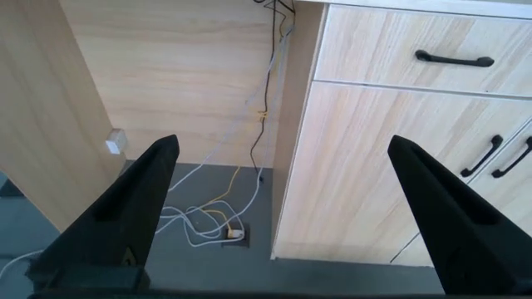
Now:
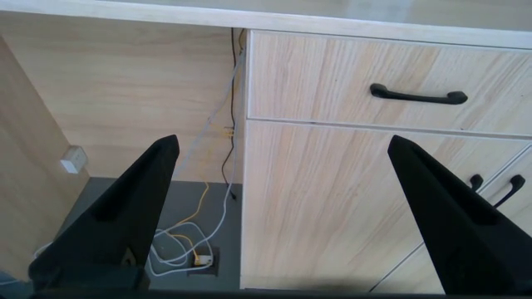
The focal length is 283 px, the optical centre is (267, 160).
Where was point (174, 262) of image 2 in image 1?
[209, 234]
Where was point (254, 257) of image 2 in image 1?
[293, 220]
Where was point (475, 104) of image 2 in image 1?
[499, 68]
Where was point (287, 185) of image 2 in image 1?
[334, 144]
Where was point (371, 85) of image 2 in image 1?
[417, 52]
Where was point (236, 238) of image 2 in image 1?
[265, 215]
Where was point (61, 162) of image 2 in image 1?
[106, 142]
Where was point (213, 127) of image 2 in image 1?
[246, 111]
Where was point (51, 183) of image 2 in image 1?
[99, 160]
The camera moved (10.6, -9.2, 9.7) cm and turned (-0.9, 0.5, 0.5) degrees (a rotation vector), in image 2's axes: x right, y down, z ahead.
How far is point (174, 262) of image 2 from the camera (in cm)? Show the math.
Match in image 1: (209, 234)
Lens distortion: small
With the camera's turn undone = (209, 234) rotated by (0.9, -0.5, -0.5) degrees = (207, 230)
Disparity in x = 207 - 174 = 33 px
Pixels from centre = 207 - 267 = -60 px
Depth = (focal length * move right - pixels from centre * move ahead) / disparity = (283 * 10.6 - (-60) * 9.7) / 33 = (2999.8 - (-582)) / 33 = 3581.8 / 33 = 108.5 cm
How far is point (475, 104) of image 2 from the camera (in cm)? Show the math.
Match in image 1: (499, 68)
Lens distortion: small
With the camera's turn undone = (499, 68) rotated by (0.9, -0.5, -0.5) degrees = (495, 62)
Disparity in y = 62 - 104 = -42 px
Pixels from centre = 62 - 160 = -98 px
Depth = (focal length * move down - pixels from centre * move ahead) / disparity = (283 * (-9.2) - (-98) * 9.7) / (-42) = (-2603.6 - (-950.6)) / (-42) = -1653 / (-42) = 39.4 cm
